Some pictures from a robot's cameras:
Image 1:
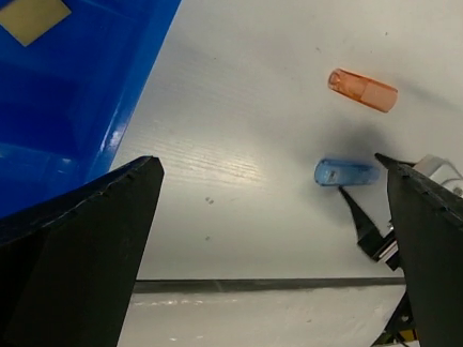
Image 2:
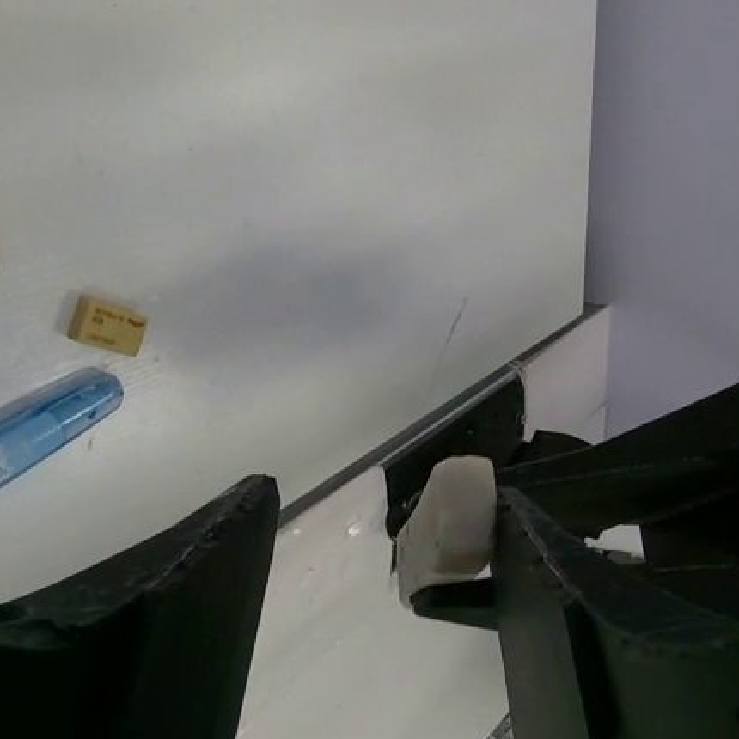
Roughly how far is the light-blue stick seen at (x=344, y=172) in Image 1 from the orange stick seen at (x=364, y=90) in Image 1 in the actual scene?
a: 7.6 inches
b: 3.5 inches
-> b
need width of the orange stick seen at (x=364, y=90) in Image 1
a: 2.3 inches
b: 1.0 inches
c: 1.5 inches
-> b
